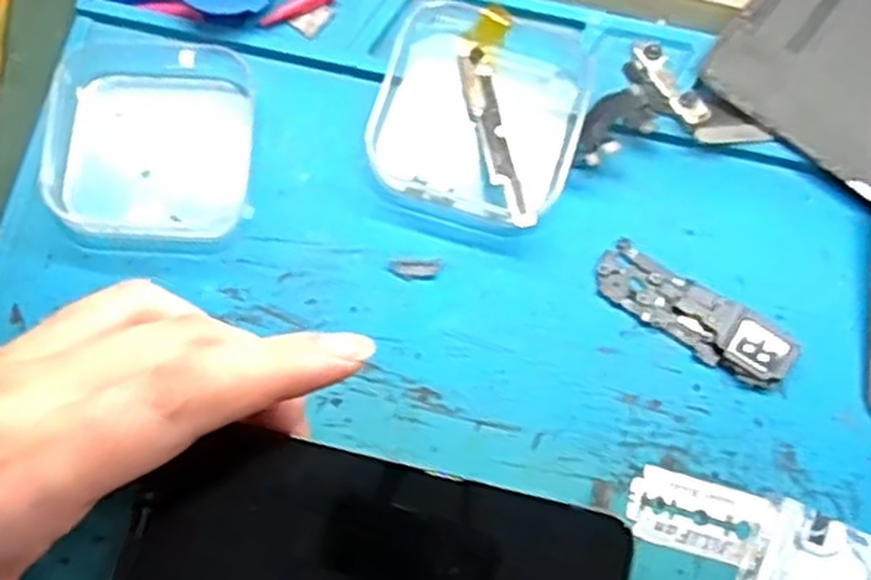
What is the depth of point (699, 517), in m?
0.25
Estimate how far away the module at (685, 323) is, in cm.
26.8
